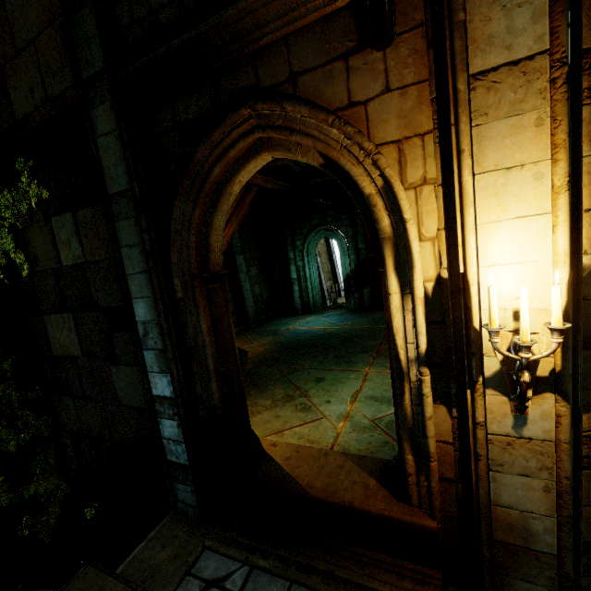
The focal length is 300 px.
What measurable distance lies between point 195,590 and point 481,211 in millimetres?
4654

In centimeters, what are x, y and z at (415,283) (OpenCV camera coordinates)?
(99, -10, 244)

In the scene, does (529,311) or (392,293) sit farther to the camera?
(392,293)

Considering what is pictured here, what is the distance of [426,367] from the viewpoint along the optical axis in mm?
2535

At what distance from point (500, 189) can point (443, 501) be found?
2.76 m

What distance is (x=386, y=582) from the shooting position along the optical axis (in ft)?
9.55

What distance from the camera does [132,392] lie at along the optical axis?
4.53 metres

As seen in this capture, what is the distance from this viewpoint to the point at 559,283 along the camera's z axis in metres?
1.95

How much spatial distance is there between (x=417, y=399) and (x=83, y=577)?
12.9 feet

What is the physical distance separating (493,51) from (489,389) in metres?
2.32

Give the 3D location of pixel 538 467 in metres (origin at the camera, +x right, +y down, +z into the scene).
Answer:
(1.83, 1.30, 2.22)

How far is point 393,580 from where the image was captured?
291cm

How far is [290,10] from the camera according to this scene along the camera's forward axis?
2.44 metres

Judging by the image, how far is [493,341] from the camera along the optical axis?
1997 millimetres

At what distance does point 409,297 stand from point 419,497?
6.54 ft

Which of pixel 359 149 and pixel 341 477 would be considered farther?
pixel 341 477

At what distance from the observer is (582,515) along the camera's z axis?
90.1 inches

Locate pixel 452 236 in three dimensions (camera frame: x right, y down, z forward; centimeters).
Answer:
(122, -46, 230)

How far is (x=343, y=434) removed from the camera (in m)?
5.19

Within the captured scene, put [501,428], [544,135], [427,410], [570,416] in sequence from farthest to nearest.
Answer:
[427,410], [501,428], [570,416], [544,135]

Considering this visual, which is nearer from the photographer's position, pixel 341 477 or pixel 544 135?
pixel 544 135

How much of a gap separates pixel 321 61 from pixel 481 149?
59.3 inches

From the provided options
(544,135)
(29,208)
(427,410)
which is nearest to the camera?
(544,135)
